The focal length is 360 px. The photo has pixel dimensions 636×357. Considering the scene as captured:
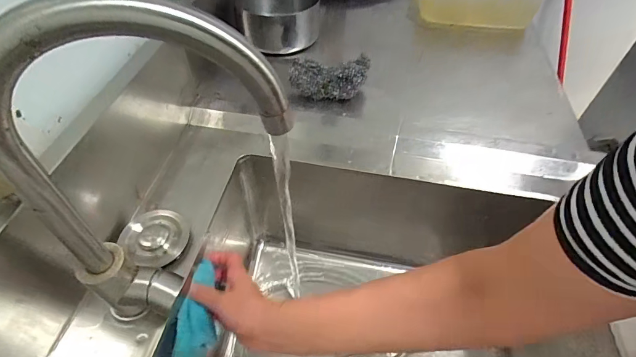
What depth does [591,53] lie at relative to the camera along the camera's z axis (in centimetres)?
135.2

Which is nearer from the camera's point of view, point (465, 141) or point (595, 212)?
point (595, 212)

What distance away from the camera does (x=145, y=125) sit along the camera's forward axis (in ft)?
1.885

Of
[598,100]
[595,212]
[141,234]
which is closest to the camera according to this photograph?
[595,212]

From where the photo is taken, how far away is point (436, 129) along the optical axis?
60.6 centimetres

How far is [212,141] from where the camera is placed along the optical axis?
0.600 meters

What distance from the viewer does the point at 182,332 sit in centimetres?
42.5

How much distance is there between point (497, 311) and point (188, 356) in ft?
1.130

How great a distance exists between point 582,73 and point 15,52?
179.6cm

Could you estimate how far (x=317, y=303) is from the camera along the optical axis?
385mm

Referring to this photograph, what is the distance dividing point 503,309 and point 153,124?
0.550 meters

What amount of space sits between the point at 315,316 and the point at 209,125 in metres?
0.371

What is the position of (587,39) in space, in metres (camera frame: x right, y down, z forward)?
(0.966, -0.499, 1.275)

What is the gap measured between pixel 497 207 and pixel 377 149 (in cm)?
20.7

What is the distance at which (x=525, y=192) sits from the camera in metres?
0.536

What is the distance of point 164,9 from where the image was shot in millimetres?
184

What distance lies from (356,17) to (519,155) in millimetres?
510

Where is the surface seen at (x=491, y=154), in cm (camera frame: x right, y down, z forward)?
(27.5, -3.9, 56.2)

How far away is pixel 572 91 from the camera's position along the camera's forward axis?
1.498 metres

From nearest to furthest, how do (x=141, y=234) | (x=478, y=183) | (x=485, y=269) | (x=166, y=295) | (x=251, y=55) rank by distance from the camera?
(x=251, y=55), (x=485, y=269), (x=166, y=295), (x=141, y=234), (x=478, y=183)

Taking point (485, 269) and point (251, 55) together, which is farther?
point (485, 269)

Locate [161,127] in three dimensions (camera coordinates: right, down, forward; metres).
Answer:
(-0.259, -0.084, 0.588)

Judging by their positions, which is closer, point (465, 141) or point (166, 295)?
point (166, 295)
